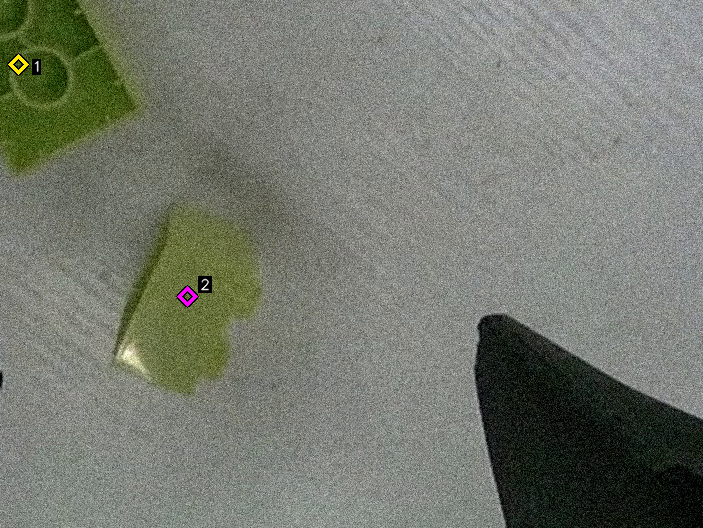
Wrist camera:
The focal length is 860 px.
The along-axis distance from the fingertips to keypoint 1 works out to 6 cm.
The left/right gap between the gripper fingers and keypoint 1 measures 5 cm to the left.
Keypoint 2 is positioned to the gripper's left.
